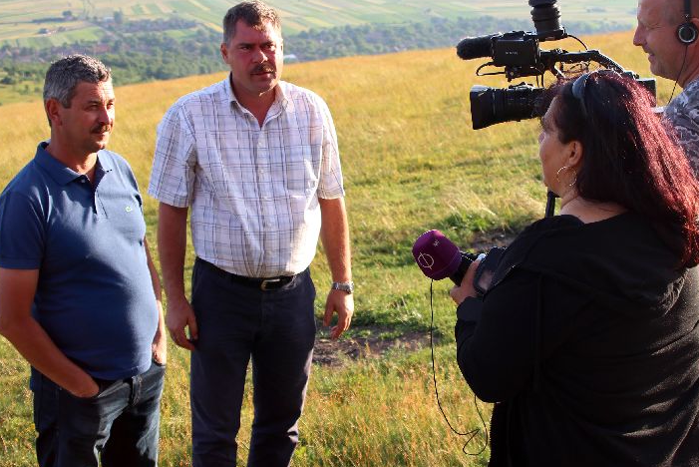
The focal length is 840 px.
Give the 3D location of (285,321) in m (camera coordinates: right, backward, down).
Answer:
(-0.26, -3.39, 0.35)

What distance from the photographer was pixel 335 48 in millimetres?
71994

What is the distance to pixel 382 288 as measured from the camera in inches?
270

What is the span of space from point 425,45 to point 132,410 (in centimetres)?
7507

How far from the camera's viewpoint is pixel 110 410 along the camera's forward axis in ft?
10.2

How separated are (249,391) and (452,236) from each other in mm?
3169

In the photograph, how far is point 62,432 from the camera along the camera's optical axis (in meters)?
3.04

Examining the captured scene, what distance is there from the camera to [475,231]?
7857 mm

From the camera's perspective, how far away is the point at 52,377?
294cm

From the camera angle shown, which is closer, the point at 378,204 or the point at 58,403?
the point at 58,403

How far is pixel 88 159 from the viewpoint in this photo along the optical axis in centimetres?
310

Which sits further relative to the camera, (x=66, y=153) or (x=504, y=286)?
(x=66, y=153)

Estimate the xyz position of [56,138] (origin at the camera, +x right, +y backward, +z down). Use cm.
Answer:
(-105, -300, -34)

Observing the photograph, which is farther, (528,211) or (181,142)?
(528,211)

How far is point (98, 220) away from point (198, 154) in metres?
0.50

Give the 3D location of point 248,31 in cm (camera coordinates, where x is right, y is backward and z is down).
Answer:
(-39, -328, -79)

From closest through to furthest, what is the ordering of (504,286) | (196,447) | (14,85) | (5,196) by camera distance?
(504,286) → (5,196) → (196,447) → (14,85)

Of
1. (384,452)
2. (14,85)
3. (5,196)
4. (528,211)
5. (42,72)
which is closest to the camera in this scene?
(5,196)

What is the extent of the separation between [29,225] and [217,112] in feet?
2.93

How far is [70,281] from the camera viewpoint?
2978mm

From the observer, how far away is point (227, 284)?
334cm

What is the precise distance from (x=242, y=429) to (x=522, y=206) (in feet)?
14.5

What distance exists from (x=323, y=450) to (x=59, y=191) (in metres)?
1.88
